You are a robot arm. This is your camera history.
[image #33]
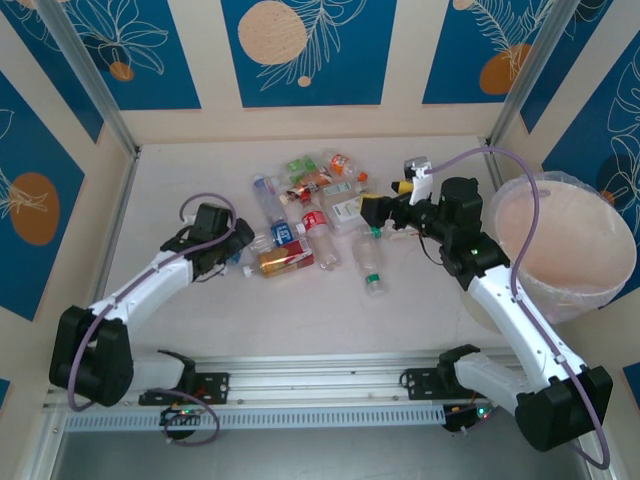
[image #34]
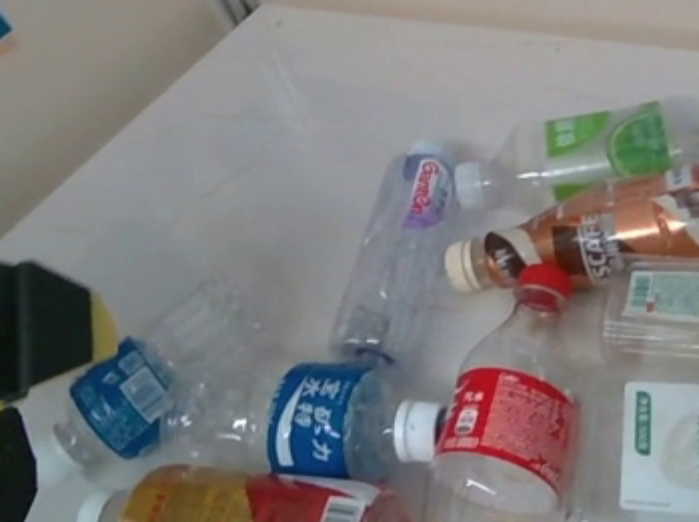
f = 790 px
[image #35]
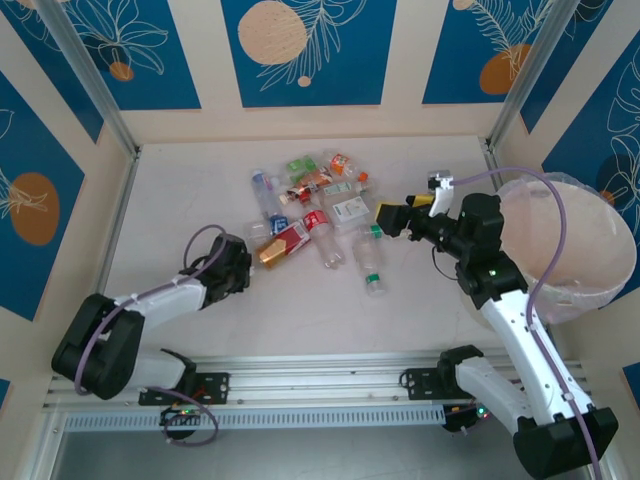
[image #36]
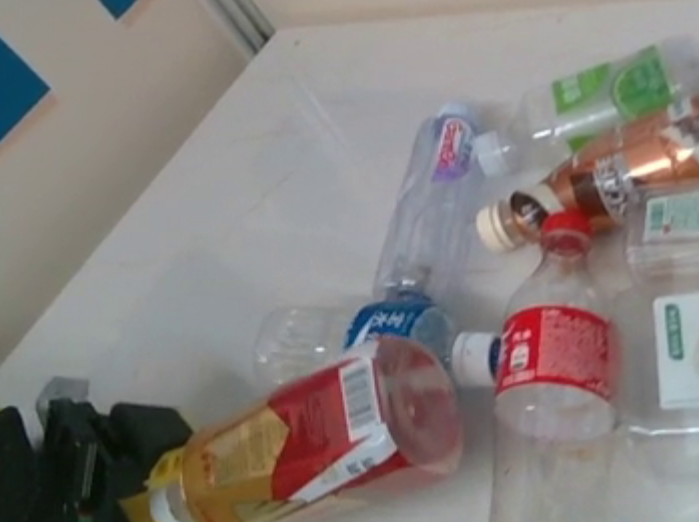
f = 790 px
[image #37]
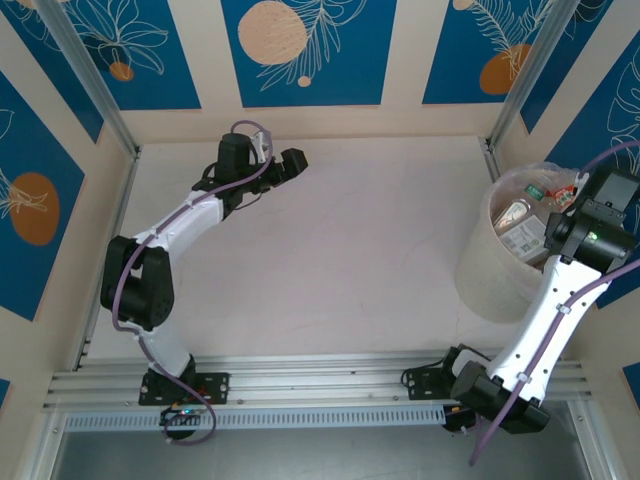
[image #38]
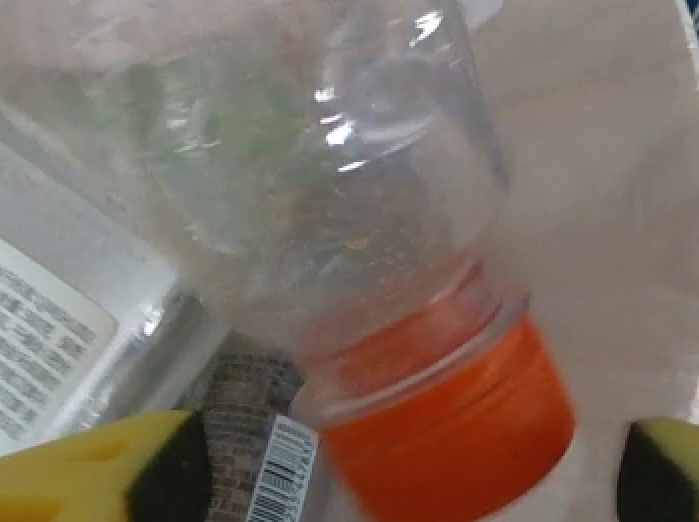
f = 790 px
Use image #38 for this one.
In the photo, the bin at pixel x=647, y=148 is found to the right of the gripper.
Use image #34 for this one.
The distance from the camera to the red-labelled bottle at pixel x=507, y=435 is 0.356 m.
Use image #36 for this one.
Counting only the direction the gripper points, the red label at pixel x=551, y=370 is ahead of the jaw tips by 0.227 m.
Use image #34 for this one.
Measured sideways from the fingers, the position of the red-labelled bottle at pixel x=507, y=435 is 0.044 m right.
